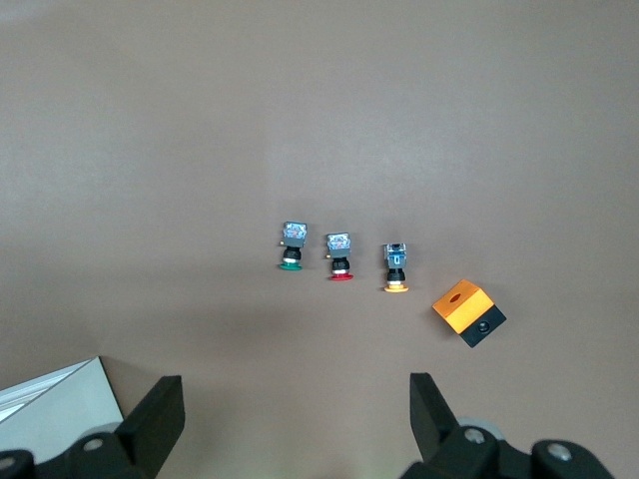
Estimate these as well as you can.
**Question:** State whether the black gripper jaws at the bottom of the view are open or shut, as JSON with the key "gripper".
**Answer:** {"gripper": "open"}

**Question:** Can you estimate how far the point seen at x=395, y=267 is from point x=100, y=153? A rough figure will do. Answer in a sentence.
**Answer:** The vector from point x=100, y=153 to the point seen at x=395, y=267 has a length of 52 centimetres.

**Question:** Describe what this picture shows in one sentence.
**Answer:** Three small figure-like objects and a two-tone block lie on a plain greyish-beige surface, with black gripper parts and the corner of a white object at the bottom edge.

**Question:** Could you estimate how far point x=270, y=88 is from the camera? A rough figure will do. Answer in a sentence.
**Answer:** The distance from the camera to point x=270, y=88 is 62 centimetres.

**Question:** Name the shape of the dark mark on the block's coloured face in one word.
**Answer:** Oval

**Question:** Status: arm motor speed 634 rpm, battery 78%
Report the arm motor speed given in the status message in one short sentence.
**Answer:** The arm motor speed is 634 rpm.

